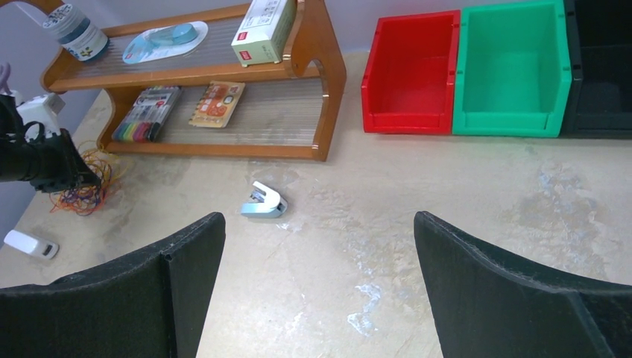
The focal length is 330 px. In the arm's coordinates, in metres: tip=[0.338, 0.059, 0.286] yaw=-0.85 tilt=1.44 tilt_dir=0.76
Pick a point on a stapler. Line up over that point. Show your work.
Stapler: pixel (268, 206)
Where the gripper would land: (397, 313)
Offset right in the image: about -0.160 m
Offset up in the image: about 0.147 m
Image right, in the arm's axes = (cos(yaw), sin(yaw)) = (cos(-0.85), sin(-0.85)) = (0.660, -0.751)
Image up, in the arm's axes = (-sin(yaw), cos(yaw)) = (0.751, 0.660)
Move = offset right * image right + offset up * image up = -0.160 * (0.660, -0.751) + 0.147 * (0.751, 0.660) = (0.005, 0.217) m
New position = tip + move = (0.338, 0.059) + (0.005, 0.217) = (0.343, 0.276) m
Length of the move = sqrt(0.005^2 + 0.217^2) = 0.217 m
Lined up to begin with (within 0.02 m)? 0.217 >= 0.02, so no
